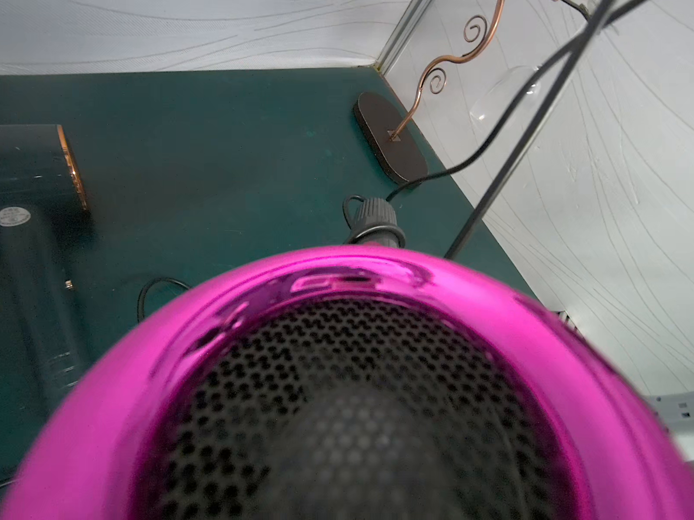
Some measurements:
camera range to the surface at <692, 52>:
42.1 cm.
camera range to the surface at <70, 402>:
6.4 cm.
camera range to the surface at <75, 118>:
33.0 cm.
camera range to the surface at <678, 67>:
43.4 cm.
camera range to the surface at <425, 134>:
74.6 cm.
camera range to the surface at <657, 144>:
48.1 cm.
